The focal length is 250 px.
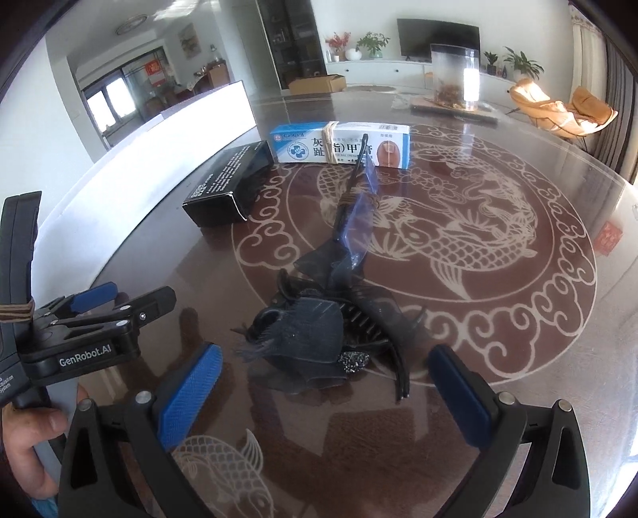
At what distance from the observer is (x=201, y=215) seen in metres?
0.20

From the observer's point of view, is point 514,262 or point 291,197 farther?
point 291,197

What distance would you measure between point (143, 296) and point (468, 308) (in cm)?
20.0

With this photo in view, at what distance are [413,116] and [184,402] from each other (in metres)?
0.42

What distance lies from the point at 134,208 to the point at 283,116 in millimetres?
316

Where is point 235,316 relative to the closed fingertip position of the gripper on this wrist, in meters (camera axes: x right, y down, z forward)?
(-0.058, -0.008, 0.021)

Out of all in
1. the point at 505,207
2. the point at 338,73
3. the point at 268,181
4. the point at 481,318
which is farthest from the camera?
the point at 338,73

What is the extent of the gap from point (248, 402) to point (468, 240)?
0.18 metres

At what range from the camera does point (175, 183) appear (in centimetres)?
29.7

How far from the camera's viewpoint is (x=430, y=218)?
0.563ft

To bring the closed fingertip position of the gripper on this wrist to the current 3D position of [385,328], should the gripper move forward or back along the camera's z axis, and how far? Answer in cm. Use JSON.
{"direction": "back", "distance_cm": 1.9}

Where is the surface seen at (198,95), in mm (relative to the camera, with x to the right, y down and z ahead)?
(-256, -365, 356)

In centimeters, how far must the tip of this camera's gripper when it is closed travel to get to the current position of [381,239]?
8.1

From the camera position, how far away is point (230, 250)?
18.9 centimetres

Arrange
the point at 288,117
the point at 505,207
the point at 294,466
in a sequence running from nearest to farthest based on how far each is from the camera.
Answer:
the point at 294,466, the point at 505,207, the point at 288,117

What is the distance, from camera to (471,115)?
29.1cm

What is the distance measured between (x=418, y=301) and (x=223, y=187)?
6.89 inches

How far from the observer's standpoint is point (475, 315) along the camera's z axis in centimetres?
12.1

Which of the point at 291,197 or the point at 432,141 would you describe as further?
the point at 432,141

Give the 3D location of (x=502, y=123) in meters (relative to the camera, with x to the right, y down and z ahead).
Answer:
(0.315, -0.265, 0.283)

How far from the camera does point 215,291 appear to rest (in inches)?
6.53

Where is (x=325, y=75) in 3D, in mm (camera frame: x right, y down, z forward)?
(27, -2382, 2241)

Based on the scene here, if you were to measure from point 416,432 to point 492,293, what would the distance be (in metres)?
0.09

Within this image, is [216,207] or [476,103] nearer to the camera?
[216,207]

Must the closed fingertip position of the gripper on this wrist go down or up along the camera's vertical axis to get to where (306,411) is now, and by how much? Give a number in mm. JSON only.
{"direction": "down", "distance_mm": 33}

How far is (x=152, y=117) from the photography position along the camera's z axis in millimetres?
3382

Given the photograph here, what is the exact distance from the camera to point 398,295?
13.9 cm
